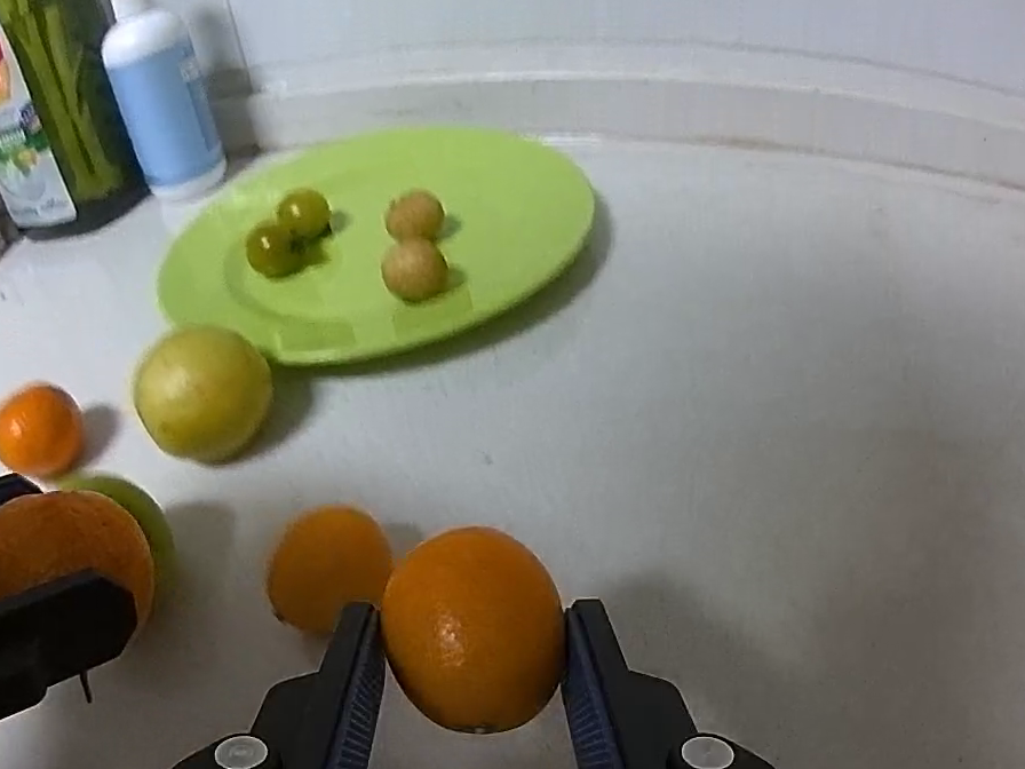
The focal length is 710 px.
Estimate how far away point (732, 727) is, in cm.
16.5
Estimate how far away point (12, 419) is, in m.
0.243
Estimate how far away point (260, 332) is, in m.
0.290
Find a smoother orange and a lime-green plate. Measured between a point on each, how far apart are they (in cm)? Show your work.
Smoother orange: pixel (470, 611), depth ~ 10.6 cm
Lime-green plate: pixel (521, 203), depth ~ 34.7 cm
Gap across the image ~ 14.6 cm
Depth gap = 34.7 - 10.6 = 24.1 cm
Distance = sqrt(gap across the image**2 + depth gap**2) = sqrt(14.6**2 + 24.1**2) = 28.2 cm
